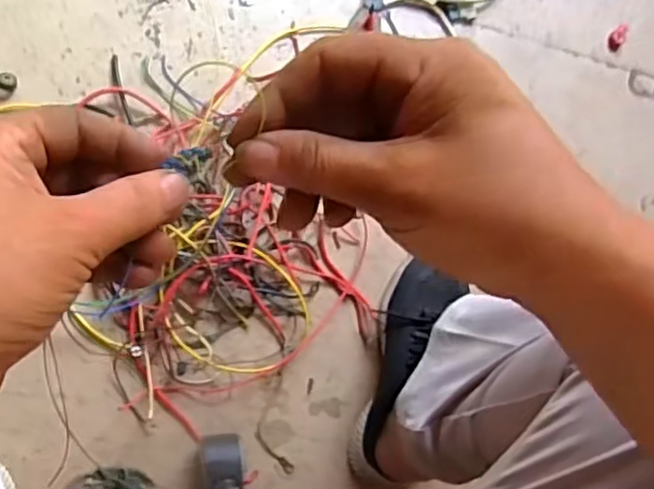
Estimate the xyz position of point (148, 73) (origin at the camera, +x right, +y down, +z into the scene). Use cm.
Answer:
(-18.6, -17.1, 67.5)

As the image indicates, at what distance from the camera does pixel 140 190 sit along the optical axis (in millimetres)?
237

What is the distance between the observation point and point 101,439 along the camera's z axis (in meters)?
0.624

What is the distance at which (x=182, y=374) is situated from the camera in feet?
2.043

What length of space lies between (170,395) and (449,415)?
0.270 meters

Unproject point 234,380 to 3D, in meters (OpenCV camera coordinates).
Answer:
(-0.096, 0.138, 0.655)

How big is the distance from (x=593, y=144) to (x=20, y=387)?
67.6 cm

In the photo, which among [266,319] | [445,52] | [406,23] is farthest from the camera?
[406,23]

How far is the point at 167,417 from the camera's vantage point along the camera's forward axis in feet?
2.106

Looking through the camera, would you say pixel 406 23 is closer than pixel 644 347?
No

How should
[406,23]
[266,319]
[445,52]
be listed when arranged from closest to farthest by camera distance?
[445,52]
[266,319]
[406,23]

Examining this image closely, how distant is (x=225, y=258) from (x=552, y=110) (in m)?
0.418

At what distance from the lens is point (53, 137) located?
236 millimetres

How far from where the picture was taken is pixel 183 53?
0.687 m

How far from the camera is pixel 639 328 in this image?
22.8 centimetres

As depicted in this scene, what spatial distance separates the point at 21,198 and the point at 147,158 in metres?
0.064

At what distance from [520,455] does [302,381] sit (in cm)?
33.3

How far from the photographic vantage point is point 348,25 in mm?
736

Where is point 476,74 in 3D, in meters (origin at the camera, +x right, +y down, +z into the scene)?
(0.044, -0.052, 0.225)

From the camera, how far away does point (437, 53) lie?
22.7 cm

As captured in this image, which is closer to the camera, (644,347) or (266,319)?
(644,347)

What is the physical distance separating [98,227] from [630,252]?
0.167 meters
